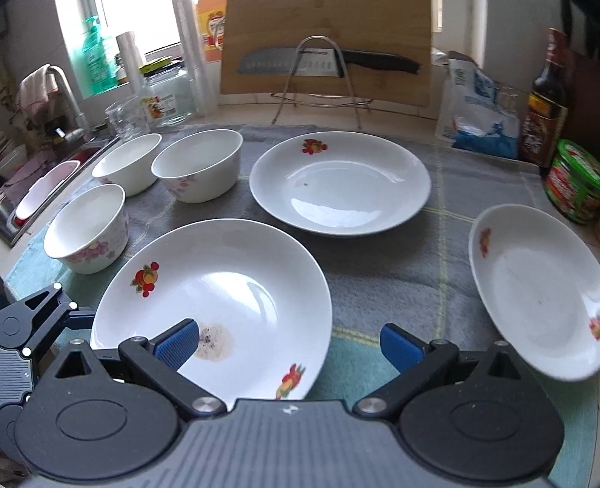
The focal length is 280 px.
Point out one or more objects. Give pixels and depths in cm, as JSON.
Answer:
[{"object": "stained plate", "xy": [225, 294], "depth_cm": 21.6}, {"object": "cloth-covered worktop", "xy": [394, 264], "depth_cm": 23.3}, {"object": "knife", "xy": [330, 59], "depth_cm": 36.9}]

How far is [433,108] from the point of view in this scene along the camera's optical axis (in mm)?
448

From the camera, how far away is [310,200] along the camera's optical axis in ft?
0.96

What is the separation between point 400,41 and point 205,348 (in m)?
0.47

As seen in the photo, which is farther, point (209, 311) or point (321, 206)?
point (321, 206)

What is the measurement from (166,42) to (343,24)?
0.61 m

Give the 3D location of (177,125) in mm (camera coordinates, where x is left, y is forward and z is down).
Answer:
(260, 525, -258)

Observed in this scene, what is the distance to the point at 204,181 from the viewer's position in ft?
0.90

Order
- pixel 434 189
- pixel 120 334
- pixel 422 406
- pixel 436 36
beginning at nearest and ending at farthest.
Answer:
pixel 422 406 < pixel 120 334 < pixel 434 189 < pixel 436 36

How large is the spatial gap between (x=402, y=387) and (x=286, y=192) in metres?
0.26

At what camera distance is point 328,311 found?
170mm

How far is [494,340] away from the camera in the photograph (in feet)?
0.57

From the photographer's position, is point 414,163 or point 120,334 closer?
point 120,334

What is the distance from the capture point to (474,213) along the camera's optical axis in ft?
0.89

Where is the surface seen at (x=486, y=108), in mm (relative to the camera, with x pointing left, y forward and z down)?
(-293, 330, -215)

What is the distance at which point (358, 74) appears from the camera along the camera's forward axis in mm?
371

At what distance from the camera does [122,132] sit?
1.484 ft

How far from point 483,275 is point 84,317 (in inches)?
13.28
